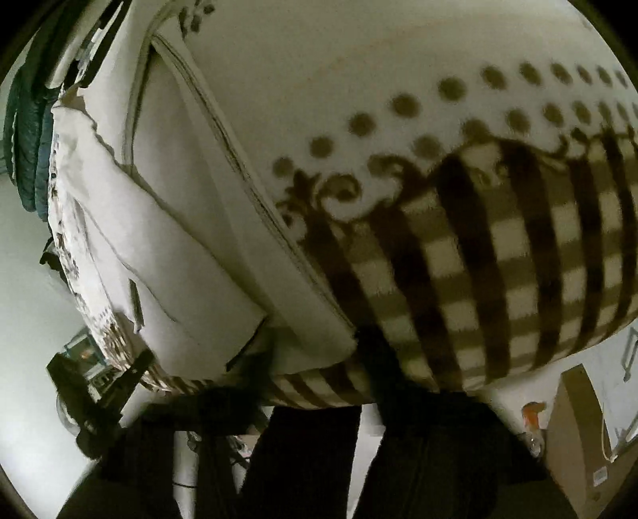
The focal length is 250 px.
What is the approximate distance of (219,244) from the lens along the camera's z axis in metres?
0.11

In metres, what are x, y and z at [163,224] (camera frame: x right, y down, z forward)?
(-0.091, -0.026, 0.120)

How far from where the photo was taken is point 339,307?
101 millimetres

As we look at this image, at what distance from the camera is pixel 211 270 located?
0.12m

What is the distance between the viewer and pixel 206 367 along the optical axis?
17.4 centimetres

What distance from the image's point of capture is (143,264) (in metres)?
0.14

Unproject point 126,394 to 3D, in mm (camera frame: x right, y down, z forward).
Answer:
(-263, 171, 221)

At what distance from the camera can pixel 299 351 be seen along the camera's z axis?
0.409ft

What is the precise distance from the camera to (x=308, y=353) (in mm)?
122

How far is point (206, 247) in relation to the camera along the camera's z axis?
117 mm

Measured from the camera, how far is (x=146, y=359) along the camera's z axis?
23.8 centimetres

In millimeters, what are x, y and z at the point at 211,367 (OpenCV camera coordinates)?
(-87, 79, 171)
